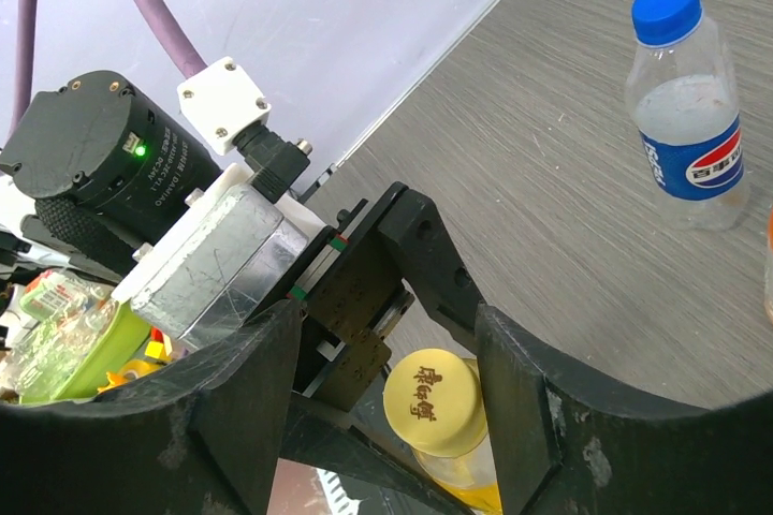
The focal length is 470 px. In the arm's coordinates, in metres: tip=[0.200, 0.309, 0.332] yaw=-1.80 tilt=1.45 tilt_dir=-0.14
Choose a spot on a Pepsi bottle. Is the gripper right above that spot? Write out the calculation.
Pepsi bottle: at (681, 83)
Spot straight below the gripper: (384, 311)
Offset right in the picture ~ 0.116 m
Offset up in the picture ~ 0.157 m
Picture right, in the arm's axes = (cos(yaw), sin(yaw)) = (cos(-1.80), sin(-1.80)) = (-0.227, -0.974)
Picture up, in the arm's axes = (-sin(yaw), cos(yaw)) = (0.974, -0.227)
Move = offset right * picture right + offset up * picture up = 0.116 * (-0.227, -0.974) + 0.157 * (0.974, -0.227) = (0.127, -0.149) m
Goal = tip + move = (0.200, 0.309) + (0.127, -0.149) = (0.327, 0.160) m
Length of the move = sqrt(0.127**2 + (-0.149)**2) = 0.196 m
Lined up (within 0.02 m)? 0.196 >= 0.02, so no
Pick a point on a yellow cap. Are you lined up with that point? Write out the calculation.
Yellow cap: at (431, 396)
Spot straight below the gripper: (384, 311)
Offset right in the picture ~ 0.011 m
Offset up in the picture ~ -0.026 m
Picture right, in the arm's axes = (cos(yaw), sin(yaw)) = (cos(-1.80), sin(-1.80)) = (-0.227, -0.974)
Picture up, in the arm's axes = (-sin(yaw), cos(yaw)) = (0.974, -0.227)
Move = offset right * picture right + offset up * picture up = 0.011 * (-0.227, -0.974) + (-0.026) * (0.974, -0.227) = (-0.028, -0.005) m
Goal = tip + move = (0.200, 0.309) + (-0.028, -0.005) = (0.172, 0.304) m
Length of the move = sqrt((-0.028)**2 + (-0.005)**2) = 0.028 m
Lined up (within 0.02 m)? 0.028 >= 0.02, so no
